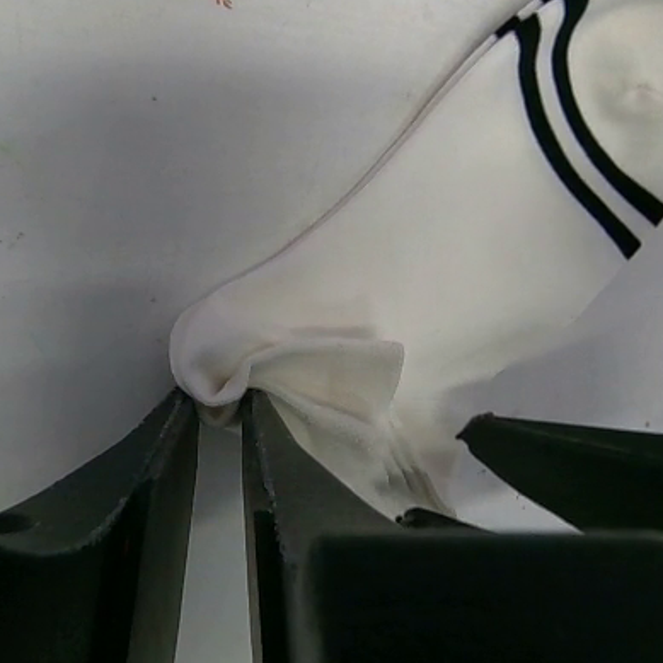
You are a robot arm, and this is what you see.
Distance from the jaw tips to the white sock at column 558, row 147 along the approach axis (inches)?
3.0 inches.
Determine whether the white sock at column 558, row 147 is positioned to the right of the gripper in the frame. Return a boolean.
True
